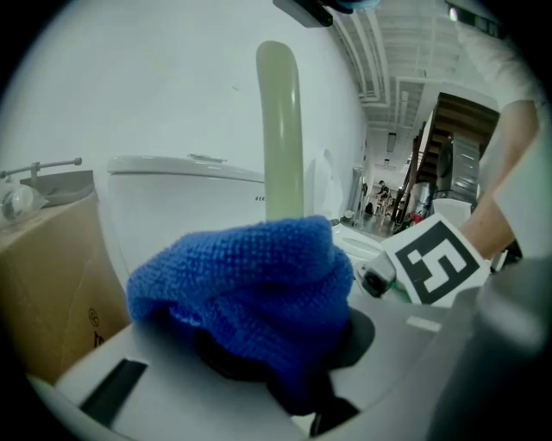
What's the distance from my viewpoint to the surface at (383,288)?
84 millimetres or so.
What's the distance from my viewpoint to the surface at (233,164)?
472 millimetres or so.
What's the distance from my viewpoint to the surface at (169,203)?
186 millimetres or so.
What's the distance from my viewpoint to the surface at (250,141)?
497 millimetres or so.
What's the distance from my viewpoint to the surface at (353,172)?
2026 millimetres or so.
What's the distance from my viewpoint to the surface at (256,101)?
448 millimetres or so.
